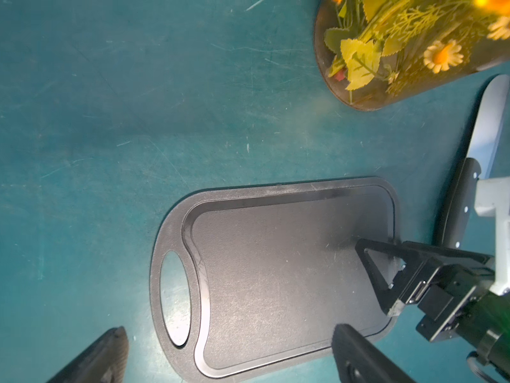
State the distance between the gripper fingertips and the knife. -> I estimate 0.39 m.
